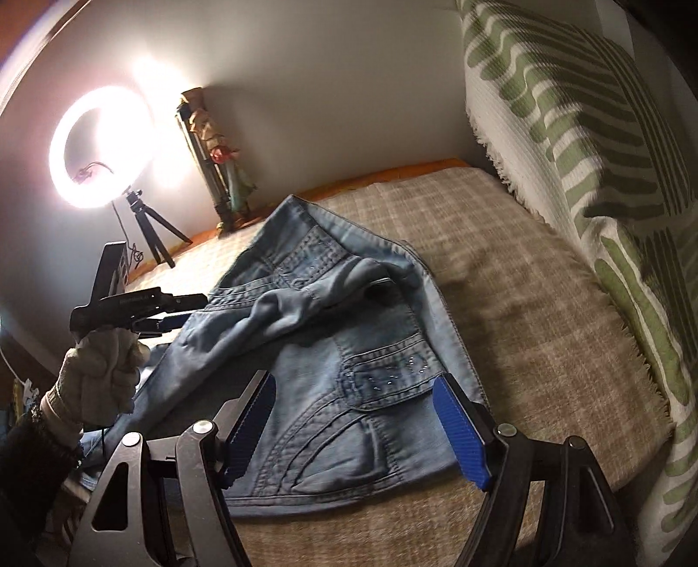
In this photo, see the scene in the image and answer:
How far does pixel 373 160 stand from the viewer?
534mm

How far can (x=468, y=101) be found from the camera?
0.38 metres

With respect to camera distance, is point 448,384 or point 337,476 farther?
point 337,476

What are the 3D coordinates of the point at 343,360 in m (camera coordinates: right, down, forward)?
(-0.007, 0.053, 0.236)

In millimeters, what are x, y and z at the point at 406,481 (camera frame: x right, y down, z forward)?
(41, 134, 166)

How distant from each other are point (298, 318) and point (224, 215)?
0.36 metres

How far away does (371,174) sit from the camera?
1.786ft

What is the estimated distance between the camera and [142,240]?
555mm

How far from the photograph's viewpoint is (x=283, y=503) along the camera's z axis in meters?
0.16

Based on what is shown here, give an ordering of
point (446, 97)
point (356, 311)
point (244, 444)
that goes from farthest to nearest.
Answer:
1. point (446, 97)
2. point (356, 311)
3. point (244, 444)

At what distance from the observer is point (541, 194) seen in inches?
12.68

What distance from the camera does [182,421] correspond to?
0.24 m

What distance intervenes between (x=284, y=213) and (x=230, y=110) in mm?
310

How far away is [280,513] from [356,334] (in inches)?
6.95

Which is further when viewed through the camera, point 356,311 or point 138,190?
point 138,190

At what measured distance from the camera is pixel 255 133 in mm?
450

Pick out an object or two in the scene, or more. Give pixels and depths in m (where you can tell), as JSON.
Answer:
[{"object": "tall figurine", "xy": [218, 162], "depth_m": 0.418}, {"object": "tripod", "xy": [149, 227], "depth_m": 0.458}, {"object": "checked bed cover", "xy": [524, 305], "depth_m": 0.249}, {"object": "green-striped white pillow", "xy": [589, 153]}]

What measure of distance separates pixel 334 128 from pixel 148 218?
47.8 centimetres
